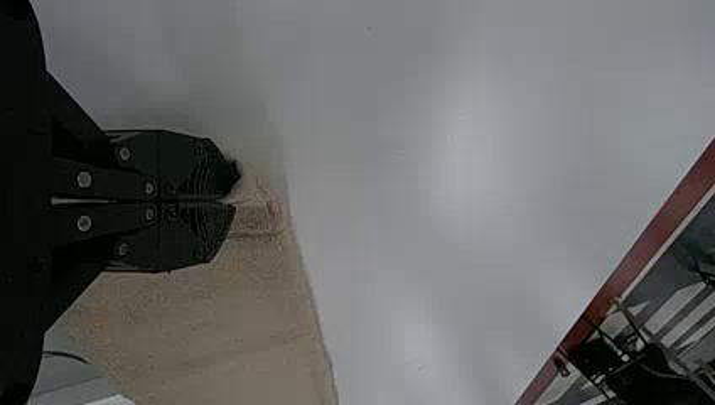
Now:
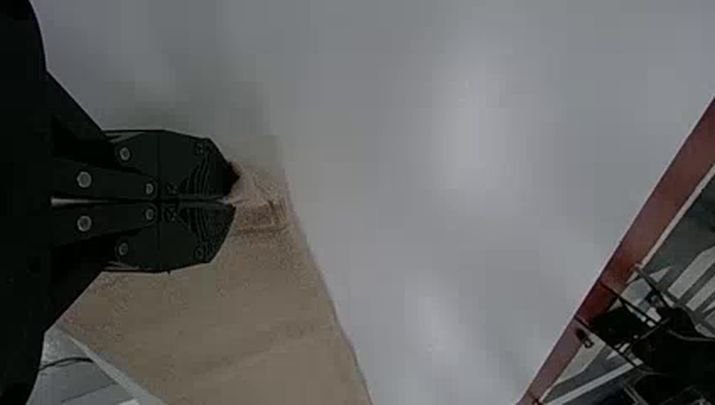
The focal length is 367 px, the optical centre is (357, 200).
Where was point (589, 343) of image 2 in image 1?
[565, 372]
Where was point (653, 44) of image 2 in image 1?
[649, 107]
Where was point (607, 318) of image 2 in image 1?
[585, 348]
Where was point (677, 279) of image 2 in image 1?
[653, 314]
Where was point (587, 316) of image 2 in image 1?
[567, 345]
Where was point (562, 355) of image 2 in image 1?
[538, 382]
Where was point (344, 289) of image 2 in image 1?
[345, 309]
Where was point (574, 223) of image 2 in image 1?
[564, 261]
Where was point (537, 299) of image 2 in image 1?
[523, 329]
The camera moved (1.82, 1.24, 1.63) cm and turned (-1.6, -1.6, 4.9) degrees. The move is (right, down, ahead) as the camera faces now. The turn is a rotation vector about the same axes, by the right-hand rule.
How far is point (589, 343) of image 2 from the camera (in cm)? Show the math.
In image 1: (565, 372)
Lens distortion: small
Corrected for the turn = (565, 372) rotated by (1.6, 1.6, -4.9) degrees = (590, 344)
Shift in x = 590 − 589 = 1 px, too small to triangulate
Depth ≈ 386.8 cm
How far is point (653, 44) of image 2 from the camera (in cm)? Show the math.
In image 1: (649, 107)
Lens distortion: small
Corrected for the turn = (649, 107) rotated by (1.6, 1.6, -4.9) degrees = (659, 68)
Shift in y = 68 − 44 = 24 px
Pixels from centre = 68 − 200 = -132 px
Depth = (focal length × move down − pixels from centre × move ahead) / shift = (367 × 1.24 − (-132) × 1.63) / 24 = (455.08 − (-215.16)) / 24 = 670.24 / 24 = 27.9 cm
